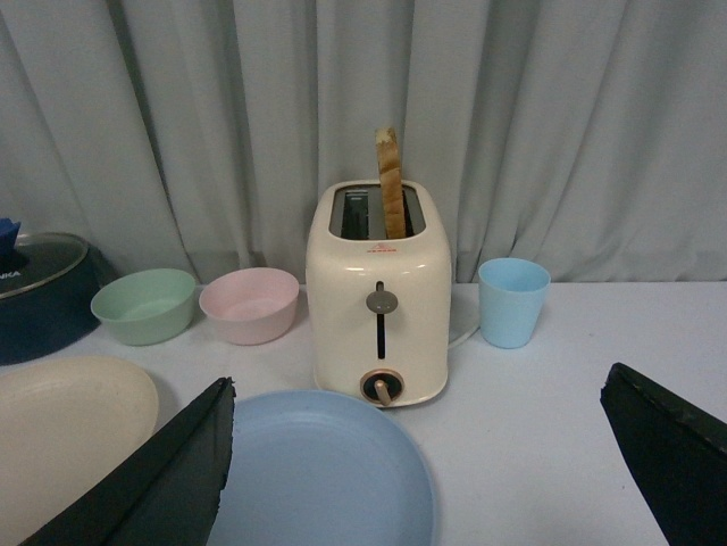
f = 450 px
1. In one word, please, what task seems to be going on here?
Toasting
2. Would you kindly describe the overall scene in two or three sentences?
A cream toaster with a slice of bread sticking out of it stands on a white surface in front of a pale grey curtain. Around it are a blue plate, a cream plate, a green bowl, a pink bowl, a light blue cup and a dark pot with a lid. Two dark gripper fingers reach in from the lower part of the view.
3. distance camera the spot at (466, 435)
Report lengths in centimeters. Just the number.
41.4
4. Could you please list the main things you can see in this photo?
Toaster, bread, plates, bowls, cup, pot, curtain
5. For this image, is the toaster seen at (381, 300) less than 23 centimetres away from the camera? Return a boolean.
False
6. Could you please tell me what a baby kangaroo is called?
A joey
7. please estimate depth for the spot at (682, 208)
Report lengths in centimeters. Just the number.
55.0
